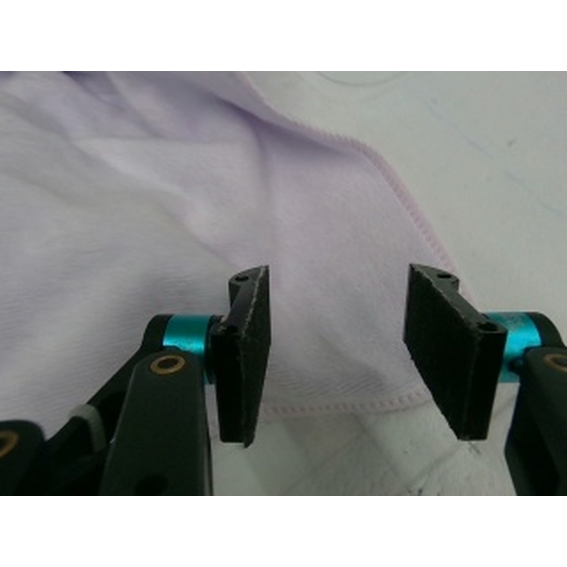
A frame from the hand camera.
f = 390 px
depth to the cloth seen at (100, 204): 15.7 centimeters
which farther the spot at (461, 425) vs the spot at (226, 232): the spot at (226, 232)
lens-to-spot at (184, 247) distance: 13.9 centimeters
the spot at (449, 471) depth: 10.9 centimeters
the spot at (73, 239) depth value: 14.5 centimeters
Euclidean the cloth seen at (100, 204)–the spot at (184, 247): 4.6 centimeters
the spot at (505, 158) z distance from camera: 15.0 centimeters
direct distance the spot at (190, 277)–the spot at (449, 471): 10.0 centimeters
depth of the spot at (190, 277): 13.1 centimeters
